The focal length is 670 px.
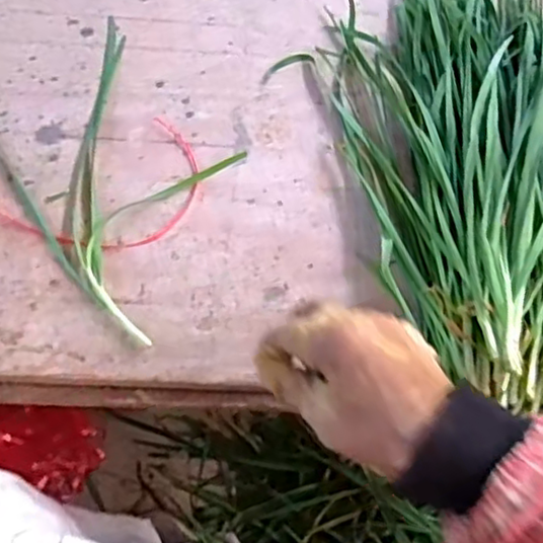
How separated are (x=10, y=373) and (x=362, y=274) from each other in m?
0.252

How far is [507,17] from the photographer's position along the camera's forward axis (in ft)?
2.034

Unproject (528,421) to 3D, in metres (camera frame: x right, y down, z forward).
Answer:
(0.127, 0.074, 0.332)

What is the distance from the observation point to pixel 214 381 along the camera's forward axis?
1.567 ft

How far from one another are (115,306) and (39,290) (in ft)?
0.197

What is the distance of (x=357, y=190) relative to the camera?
546mm

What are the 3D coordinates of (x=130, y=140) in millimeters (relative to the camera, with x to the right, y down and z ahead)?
(-118, -111, 569)

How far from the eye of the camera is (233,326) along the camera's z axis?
49.1 centimetres

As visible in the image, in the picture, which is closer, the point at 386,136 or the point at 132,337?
the point at 132,337

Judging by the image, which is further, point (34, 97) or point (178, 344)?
point (34, 97)

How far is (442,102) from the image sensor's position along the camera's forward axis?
1.790 ft

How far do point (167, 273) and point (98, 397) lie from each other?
97 mm

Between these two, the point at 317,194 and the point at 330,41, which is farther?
the point at 330,41

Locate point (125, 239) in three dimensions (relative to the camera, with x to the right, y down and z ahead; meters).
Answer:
(-0.110, -0.025, 0.523)

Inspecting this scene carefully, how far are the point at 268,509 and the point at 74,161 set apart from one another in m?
0.443

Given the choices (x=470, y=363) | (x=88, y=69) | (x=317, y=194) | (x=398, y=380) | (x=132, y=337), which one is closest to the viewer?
(x=398, y=380)

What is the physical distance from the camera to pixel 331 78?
597 millimetres

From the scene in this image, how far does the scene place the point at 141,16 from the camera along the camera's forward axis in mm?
638

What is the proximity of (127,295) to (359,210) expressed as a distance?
191 millimetres

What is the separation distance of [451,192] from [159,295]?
0.226 metres

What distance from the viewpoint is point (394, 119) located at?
56.7 centimetres

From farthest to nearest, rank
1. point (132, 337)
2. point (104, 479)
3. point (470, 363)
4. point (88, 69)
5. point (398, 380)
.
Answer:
point (104, 479)
point (88, 69)
point (132, 337)
point (470, 363)
point (398, 380)

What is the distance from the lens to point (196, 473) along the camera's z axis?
82.3cm
